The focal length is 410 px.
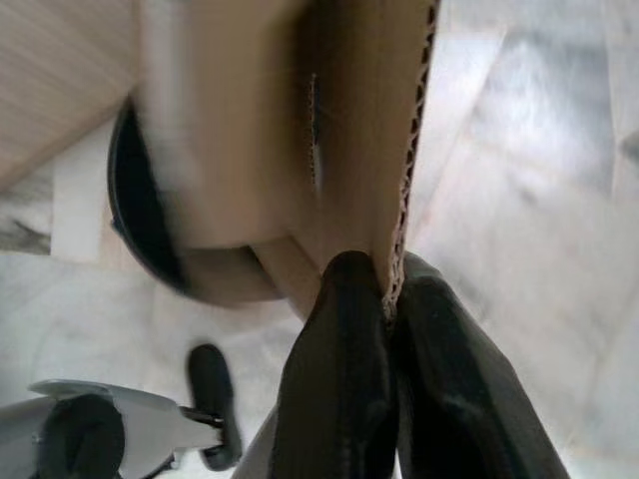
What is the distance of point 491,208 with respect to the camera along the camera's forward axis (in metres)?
0.62

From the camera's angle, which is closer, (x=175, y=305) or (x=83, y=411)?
(x=83, y=411)

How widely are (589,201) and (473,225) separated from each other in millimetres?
169

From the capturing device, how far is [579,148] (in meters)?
0.60

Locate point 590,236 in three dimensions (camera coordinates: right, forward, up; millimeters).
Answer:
(399, 592, 4)

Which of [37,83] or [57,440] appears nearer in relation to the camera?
[57,440]

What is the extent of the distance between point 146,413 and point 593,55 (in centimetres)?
77.7

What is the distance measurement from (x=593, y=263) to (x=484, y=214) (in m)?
0.17

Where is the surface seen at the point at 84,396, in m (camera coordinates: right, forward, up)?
(-0.213, 0.363, -0.143)

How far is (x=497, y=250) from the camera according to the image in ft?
2.00

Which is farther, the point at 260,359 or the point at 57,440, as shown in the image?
the point at 260,359

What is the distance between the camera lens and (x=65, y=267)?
0.74 m

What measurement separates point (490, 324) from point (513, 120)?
0.32 m

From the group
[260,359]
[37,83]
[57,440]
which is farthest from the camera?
[260,359]

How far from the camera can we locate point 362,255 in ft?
0.25

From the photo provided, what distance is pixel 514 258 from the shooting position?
23.88 inches

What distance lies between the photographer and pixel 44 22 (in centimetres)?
46.5

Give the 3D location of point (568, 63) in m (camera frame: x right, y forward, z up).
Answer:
(0.379, 0.611, 0.268)

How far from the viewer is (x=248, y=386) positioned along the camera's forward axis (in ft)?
2.16

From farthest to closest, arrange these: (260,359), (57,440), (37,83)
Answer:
1. (260,359)
2. (37,83)
3. (57,440)

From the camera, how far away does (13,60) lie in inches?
19.25

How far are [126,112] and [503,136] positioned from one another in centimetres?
52.7

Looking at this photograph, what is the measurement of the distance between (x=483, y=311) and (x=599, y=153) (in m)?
0.29
